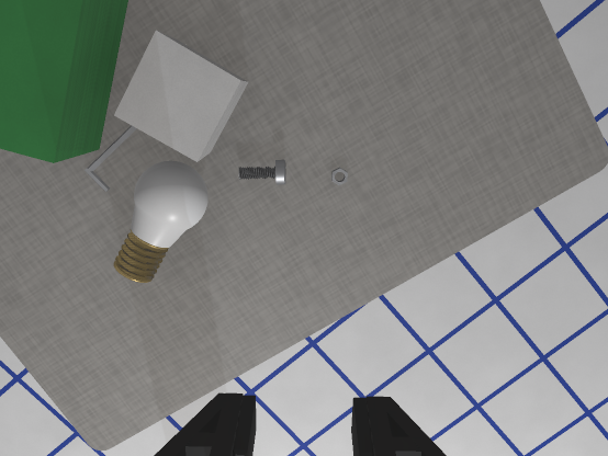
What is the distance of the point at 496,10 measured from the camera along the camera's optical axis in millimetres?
327

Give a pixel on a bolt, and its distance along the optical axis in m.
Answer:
(266, 172), 0.338 m

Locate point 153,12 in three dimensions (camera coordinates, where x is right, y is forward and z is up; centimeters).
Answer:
(-8.8, 32.4, 12.6)

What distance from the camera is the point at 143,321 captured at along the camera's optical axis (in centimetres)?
37.1

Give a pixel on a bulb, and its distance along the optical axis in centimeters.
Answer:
(160, 217), 31.2 centimeters

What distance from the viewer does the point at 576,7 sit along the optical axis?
1.075ft

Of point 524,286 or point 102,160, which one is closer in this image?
point 102,160

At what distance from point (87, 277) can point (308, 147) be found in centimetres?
16.7

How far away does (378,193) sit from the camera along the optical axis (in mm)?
352

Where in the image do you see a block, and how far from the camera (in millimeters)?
(180, 97), 289 millimeters

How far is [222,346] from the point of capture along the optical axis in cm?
37.6

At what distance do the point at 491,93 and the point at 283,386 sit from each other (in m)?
0.235

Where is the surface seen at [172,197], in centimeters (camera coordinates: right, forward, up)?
(-7.3, 30.9, 1.7)

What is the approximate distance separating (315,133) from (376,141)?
39 mm

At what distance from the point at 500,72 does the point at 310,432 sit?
27.1cm

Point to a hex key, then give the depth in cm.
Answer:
(105, 156), 34.1 cm

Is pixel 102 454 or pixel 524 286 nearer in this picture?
pixel 524 286

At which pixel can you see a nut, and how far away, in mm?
(339,170), 343 mm

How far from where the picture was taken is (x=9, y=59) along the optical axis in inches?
10.47

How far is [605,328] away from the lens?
37.8 centimetres

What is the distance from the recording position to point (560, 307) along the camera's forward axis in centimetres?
37.3

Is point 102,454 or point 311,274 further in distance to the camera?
point 102,454
